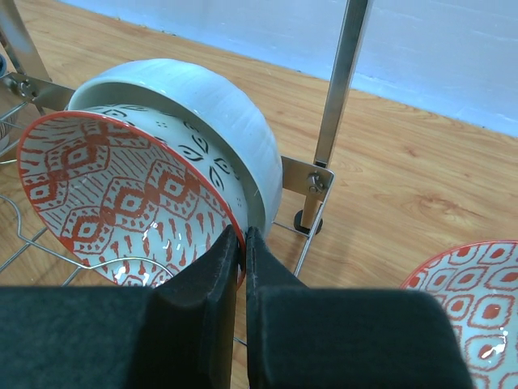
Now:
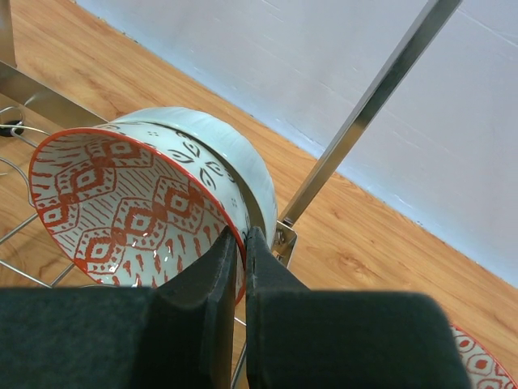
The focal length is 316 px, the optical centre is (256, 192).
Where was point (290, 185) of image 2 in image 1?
[347, 131]
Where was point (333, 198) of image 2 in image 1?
[405, 135]
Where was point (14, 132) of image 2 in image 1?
hidden
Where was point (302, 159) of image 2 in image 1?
[361, 100]
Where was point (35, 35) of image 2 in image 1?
[84, 56]
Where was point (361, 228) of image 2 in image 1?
[449, 162]
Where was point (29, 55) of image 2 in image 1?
[80, 74]
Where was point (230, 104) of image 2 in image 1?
[271, 65]
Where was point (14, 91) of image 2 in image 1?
[50, 100]
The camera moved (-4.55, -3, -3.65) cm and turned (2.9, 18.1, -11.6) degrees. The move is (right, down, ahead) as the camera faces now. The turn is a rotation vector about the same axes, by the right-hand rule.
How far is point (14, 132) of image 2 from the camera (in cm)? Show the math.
Match in image 1: hidden, so can't triangulate
Depth by eye ≈ 28.6 cm
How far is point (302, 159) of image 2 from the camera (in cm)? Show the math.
Match in image 1: (361, 100)
Lens distortion: small
With the camera's turn undone = (361, 100) rotated by (-2.9, -18.1, 11.6) degrees = (271, 134)
Parallax in x = 271 - 302 = -31 px
Pixels from centre = 271 - 256 = 15 px
Depth = (focal length × move right - pixels from centre × move ahead) / parallax = (316 × (-4.55) - 15 × (-3.65)) / (-31) = (-1437.8 - (-54.75)) / (-31) = -1383.05 / (-31) = 44.6 cm
